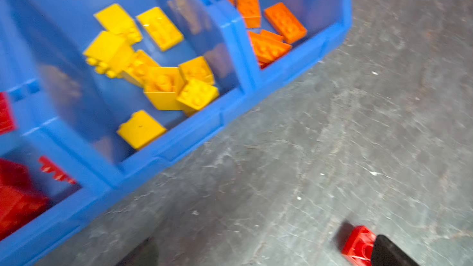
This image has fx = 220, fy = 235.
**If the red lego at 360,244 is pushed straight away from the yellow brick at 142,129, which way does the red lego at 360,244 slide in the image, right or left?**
Right

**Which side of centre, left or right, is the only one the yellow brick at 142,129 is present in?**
Left

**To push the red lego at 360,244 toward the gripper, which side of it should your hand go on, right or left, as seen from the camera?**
Right

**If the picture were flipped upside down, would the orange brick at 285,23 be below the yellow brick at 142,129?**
Yes

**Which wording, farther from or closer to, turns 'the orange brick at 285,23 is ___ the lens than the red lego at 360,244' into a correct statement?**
Farther from

